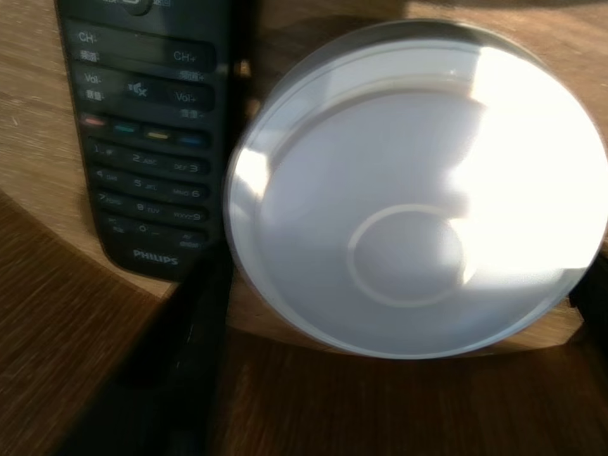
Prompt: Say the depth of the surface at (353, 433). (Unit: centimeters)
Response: 16.0 centimeters

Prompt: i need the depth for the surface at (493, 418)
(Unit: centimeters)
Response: 15.6 centimeters

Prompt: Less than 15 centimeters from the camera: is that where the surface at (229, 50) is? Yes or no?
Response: yes

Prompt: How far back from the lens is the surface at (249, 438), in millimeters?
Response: 155 millimeters

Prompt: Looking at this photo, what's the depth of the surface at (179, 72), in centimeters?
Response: 11.4 centimeters

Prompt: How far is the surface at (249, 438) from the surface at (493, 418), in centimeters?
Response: 9.5 centimeters

